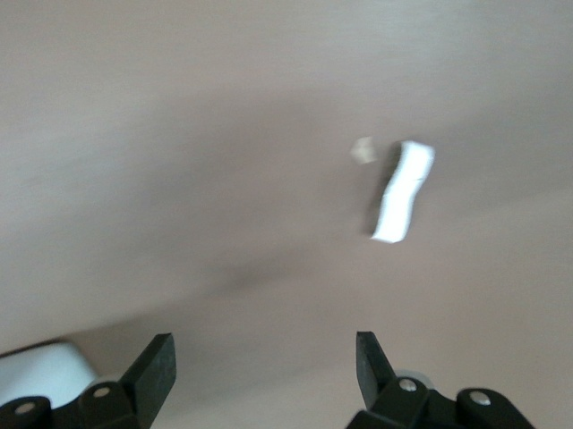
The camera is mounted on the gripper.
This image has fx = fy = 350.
Of the point at [322, 314] and the point at [411, 189], which is a longer way from the camera?
Answer: the point at [322, 314]
dist the point at [178, 187] to the strip at pixel [404, 191]? Report lengths in millimeters.
Answer: 168 mm
How far away from the viewer does the strip at pixel [404, 191] sit? Report lengths in millimeters.
Answer: 253 mm
